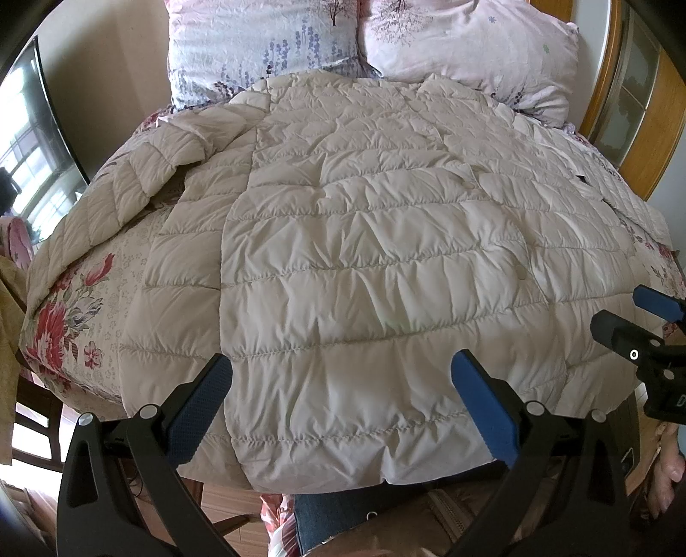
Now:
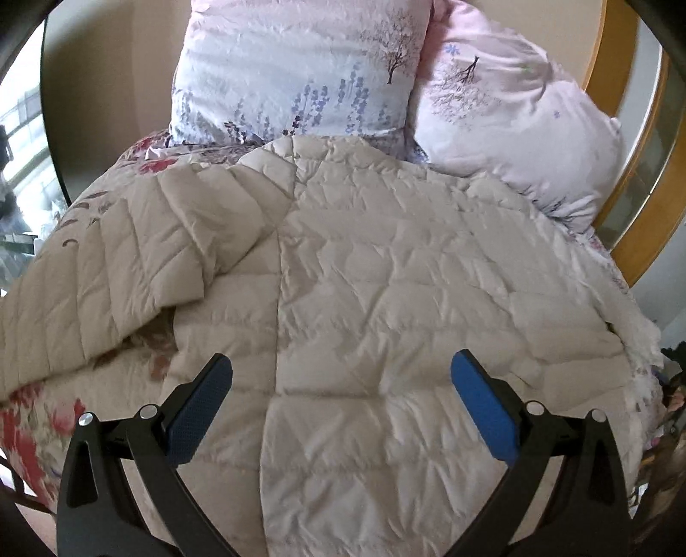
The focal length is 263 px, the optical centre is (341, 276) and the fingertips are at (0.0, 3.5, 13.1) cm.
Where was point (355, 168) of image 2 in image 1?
[315, 87]
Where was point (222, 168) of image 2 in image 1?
[216, 107]
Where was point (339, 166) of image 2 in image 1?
[302, 88]
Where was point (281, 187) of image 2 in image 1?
[260, 107]
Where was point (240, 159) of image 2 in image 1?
[229, 101]
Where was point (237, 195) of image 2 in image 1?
[228, 115]
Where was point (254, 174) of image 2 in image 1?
[240, 105]
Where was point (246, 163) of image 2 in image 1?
[234, 101]
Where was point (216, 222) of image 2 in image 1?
[212, 128]
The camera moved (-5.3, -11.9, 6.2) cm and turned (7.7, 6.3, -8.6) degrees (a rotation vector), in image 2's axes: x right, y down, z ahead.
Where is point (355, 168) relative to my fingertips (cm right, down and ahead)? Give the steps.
Match in image 1: (315, 87)
Lens distortion: large, but it has little effect on this depth
Corrected for the turn = (315, 87) rotated by (-7.7, -6.3, 8.6) degrees = (313, 131)
Parallax in x = 313 - 355 = -42 px
Pixels from centre = 313 - 341 = -28 px
Depth = (focal length * move right - pixels from centre * move ahead) / parallax = (263 * (-5.3) - (-28) * 6.2) / (-42) = (-1393.9 - (-173.6)) / (-42) = -1220.3 / (-42) = 29.1 cm
Right of the camera: about 1.6 cm
Down from the camera: about -12.7 cm
From the fingertips = (right, down, depth) - fingertips = (1.6, -12.7, 29.1) - (0.0, 3.5, 13.1) = (1.6, -16.2, 16.0) cm
Would the fingertips close on that exact spot? no
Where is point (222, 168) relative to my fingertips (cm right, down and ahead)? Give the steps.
Match in image 1: (216, 107)
Lens distortion: too large to triangulate
Depth: about 24.0 cm
Right of the camera: about -12.6 cm
Down from the camera: about -11.4 cm
From the fingertips = (right, down, depth) - fingertips = (-12.6, -11.4, 24.0) - (0.0, 3.5, 13.1) = (-12.6, -14.9, 10.9) cm
Would the fingertips close on that exact spot? no
